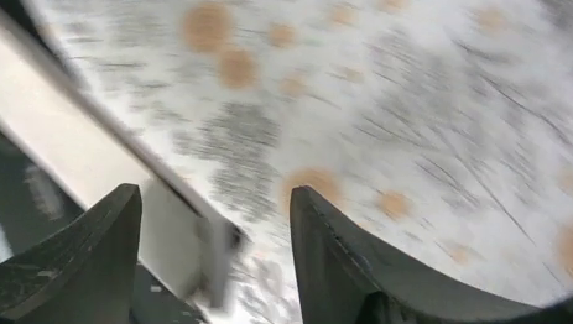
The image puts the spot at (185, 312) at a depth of 38.6 centimeters.
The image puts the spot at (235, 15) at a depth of 38.7 centimeters.
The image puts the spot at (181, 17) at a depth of 39.6 centimeters.
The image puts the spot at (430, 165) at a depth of 35.9 centimeters.
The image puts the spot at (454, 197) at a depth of 35.6 centimeters.
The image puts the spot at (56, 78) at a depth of 16.4 centimeters.
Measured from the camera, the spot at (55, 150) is 16.0 centimeters away.
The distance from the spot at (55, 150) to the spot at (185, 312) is 25.3 centimeters.
